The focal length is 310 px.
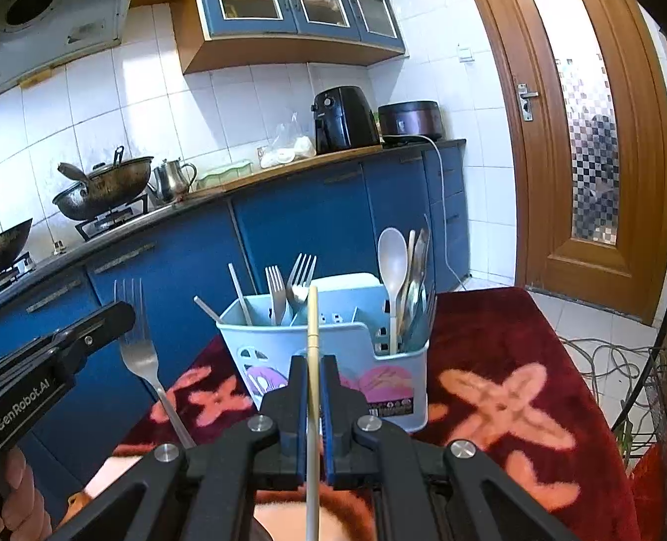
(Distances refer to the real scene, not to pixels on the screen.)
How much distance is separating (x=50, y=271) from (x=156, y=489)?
26.40 inches

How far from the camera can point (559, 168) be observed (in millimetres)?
1056

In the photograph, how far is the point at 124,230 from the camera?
53.4 cm

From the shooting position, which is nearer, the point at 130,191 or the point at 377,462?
the point at 377,462

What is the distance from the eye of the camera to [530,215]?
1.26m

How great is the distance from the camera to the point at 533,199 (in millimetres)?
1224

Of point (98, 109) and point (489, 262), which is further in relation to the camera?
point (489, 262)

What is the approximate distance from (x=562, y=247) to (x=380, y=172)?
1.00 metres

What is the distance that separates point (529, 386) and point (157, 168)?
1.16 metres

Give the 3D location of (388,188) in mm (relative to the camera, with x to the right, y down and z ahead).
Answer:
(201, -299, 1070)

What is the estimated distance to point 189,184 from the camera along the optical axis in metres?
0.98

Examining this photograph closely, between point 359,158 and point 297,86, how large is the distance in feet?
2.29

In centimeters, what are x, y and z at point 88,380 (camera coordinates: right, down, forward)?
(-57.6, 25.5, 50.9)

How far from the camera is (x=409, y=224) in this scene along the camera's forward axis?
3.907ft

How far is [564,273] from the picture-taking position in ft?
3.98

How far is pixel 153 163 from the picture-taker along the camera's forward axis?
962mm

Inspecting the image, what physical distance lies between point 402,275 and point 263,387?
0.576 ft

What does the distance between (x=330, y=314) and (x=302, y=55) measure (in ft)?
4.47

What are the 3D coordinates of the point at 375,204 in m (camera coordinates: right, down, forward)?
(0.149, -0.230, 1.042)

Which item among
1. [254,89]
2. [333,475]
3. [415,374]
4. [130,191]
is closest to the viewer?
[333,475]

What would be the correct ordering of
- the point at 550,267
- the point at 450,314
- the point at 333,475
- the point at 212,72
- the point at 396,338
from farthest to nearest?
the point at 550,267 > the point at 212,72 > the point at 450,314 > the point at 396,338 > the point at 333,475

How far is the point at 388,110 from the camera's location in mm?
1319

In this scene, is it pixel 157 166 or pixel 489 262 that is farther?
pixel 489 262
